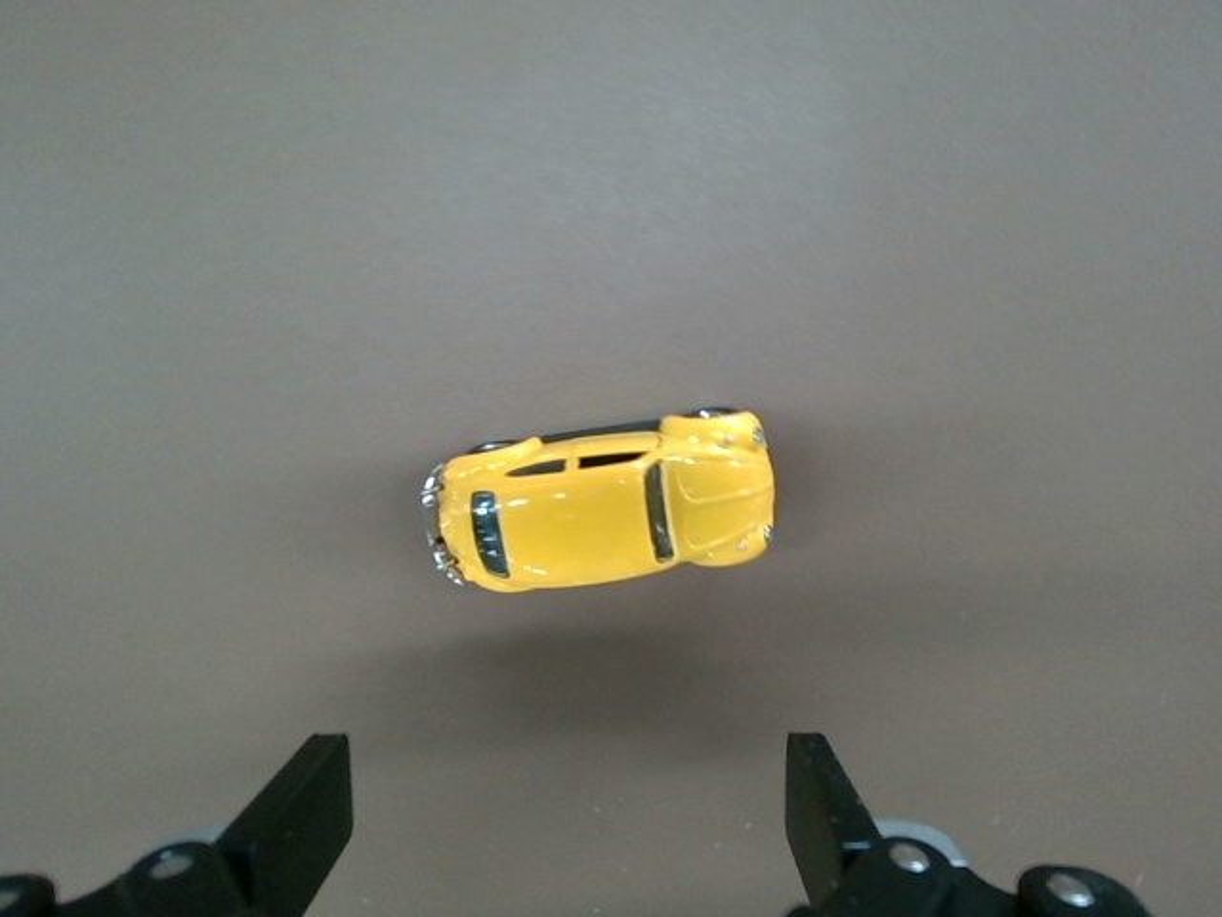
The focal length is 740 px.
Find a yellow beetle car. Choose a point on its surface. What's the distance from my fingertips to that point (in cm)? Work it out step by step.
Where the fingertips would meet: pixel (570, 746), depth ≈ 16.4 cm
Yellow beetle car: pixel (583, 507), depth ≈ 21.0 cm
Ahead = object depth - fingertip depth = 21.0 - 16.4 = 4.6 cm
Right of the fingertips ≈ 0.1 cm
Down from the fingertips ≈ -5.1 cm
Total distance = √(ahead² + right² + down²) = √(4.6² + 0.1² + (-5.1)²) = 6.9 cm
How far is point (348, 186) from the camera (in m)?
0.223
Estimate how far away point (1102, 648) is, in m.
0.254
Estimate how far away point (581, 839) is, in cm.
26.8
